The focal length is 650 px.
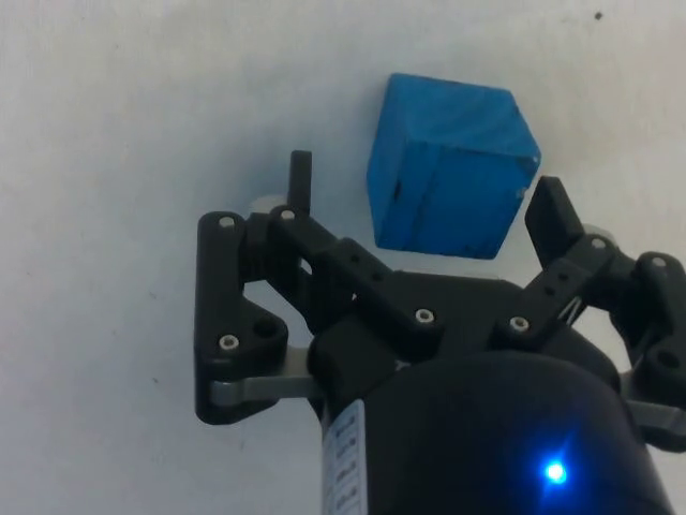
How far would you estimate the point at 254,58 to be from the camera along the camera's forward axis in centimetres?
24.9

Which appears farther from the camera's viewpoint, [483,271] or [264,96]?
[483,271]

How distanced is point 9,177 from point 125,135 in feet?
0.186

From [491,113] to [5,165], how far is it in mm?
200

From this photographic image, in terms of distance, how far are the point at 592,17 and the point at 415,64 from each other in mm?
67

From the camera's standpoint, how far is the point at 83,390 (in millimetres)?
382

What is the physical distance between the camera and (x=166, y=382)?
1.248 feet

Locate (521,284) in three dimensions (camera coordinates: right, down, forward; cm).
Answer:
(9.1, 0.8, 33.8)

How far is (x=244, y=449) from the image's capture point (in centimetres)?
43.3

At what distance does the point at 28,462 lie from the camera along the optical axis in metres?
0.432

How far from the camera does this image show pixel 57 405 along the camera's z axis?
1.281 ft

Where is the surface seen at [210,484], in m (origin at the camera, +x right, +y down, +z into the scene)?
(-0.095, 0.151, 0.461)

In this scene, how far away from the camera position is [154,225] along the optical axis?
0.301 meters

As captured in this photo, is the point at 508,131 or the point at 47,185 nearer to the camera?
the point at 508,131

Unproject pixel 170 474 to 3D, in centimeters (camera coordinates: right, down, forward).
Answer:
(-11.9, 14.1, 45.0)

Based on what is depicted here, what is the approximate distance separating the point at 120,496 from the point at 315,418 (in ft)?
0.543

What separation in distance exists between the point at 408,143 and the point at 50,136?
0.150m

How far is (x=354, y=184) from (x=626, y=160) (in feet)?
0.393

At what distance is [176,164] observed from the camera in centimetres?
27.9

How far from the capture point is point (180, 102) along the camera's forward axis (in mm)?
260

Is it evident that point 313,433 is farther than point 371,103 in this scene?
Yes

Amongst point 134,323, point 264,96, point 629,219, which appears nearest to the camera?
point 264,96

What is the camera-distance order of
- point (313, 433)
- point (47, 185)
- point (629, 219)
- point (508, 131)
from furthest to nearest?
point (313, 433) > point (629, 219) > point (47, 185) > point (508, 131)
